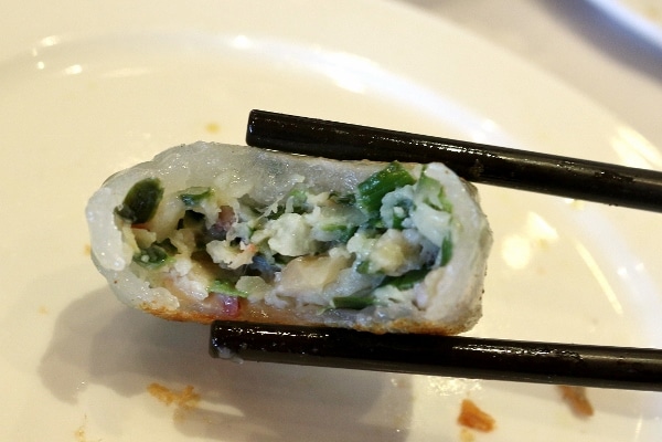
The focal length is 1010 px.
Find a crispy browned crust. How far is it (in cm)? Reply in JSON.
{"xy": [299, 321], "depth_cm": 14.1}
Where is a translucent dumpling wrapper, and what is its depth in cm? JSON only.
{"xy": [291, 239], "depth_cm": 13.8}
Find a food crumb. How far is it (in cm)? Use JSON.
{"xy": [174, 396], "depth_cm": 15.3}
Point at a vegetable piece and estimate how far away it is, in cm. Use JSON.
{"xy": [382, 186], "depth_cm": 13.5}
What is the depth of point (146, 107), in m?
0.183
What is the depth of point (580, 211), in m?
0.191
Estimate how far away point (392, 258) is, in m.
0.133
